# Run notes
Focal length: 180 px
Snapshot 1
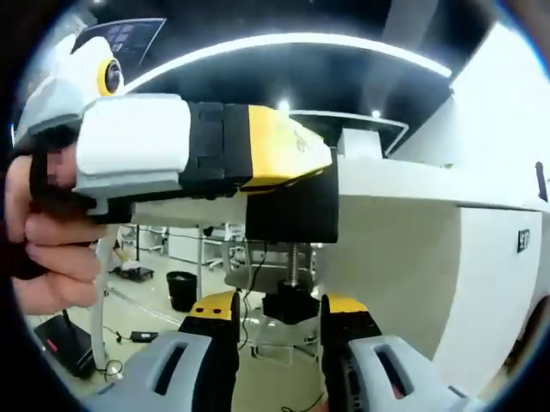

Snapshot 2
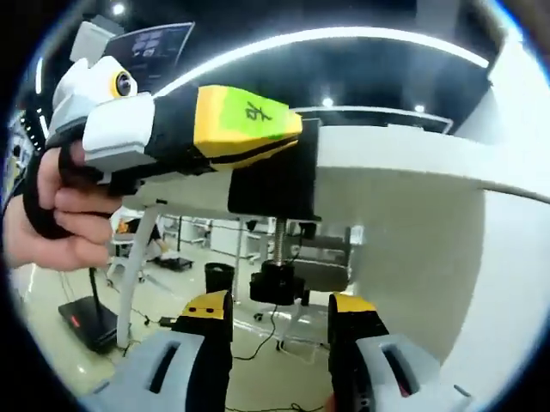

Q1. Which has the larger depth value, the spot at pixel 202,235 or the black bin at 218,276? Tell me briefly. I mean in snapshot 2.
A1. The spot at pixel 202,235, by depth.

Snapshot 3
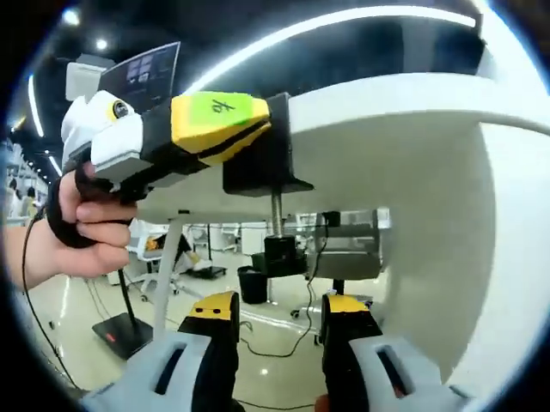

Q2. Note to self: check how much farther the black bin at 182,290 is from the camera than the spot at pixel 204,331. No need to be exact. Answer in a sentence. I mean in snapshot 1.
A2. That's about 1.06 m.

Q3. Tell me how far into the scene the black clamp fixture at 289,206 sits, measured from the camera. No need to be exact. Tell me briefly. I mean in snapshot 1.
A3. About 0.09 m from the camera.

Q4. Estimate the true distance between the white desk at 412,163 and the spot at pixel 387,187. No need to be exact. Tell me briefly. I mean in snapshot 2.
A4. About 0.03 m apart.

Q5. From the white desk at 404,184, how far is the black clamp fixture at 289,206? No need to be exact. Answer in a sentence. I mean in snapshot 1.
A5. I'd say 0.07 m.

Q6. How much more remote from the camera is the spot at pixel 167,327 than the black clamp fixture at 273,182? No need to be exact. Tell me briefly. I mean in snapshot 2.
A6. Around 0.62 m, I think.

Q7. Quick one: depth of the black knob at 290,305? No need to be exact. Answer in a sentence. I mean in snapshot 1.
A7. The camera is 0.10 m from the black knob at 290,305.

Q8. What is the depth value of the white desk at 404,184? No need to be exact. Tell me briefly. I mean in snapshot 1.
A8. About 0.09 m.

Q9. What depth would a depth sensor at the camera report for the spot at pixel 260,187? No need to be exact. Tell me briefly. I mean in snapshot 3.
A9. Around 0.10 m.

